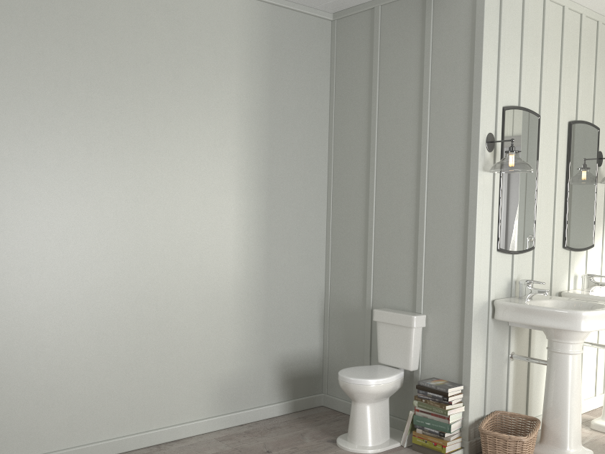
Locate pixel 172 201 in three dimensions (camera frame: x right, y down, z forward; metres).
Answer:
(-0.76, -0.15, 3.69)

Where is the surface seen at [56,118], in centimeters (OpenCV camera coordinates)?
(-127, -56, 320)

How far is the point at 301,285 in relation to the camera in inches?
174

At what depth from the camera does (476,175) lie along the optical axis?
3711 mm

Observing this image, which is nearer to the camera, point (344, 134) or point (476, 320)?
point (476, 320)

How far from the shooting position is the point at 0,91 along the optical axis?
3000 mm

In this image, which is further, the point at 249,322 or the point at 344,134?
the point at 344,134

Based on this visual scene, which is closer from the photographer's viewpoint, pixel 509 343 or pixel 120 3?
pixel 120 3

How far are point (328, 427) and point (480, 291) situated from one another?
1306mm

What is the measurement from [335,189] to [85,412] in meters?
2.24

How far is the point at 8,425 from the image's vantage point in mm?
3052

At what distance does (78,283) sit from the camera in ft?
10.8

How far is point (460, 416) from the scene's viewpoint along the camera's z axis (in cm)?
372

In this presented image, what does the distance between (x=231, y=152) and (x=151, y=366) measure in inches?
55.0

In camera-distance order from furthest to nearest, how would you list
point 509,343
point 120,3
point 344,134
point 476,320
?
1. point 344,134
2. point 509,343
3. point 476,320
4. point 120,3

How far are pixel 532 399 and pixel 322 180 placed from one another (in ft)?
6.52

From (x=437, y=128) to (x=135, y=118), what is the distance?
5.84ft

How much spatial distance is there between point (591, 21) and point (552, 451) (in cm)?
284

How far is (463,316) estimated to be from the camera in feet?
12.4

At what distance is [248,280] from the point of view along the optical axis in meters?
4.10

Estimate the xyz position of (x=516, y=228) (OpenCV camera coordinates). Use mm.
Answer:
(1284, 10, 3986)

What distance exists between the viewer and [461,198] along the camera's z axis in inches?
149

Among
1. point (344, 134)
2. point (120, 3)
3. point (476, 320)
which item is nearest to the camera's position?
point (120, 3)
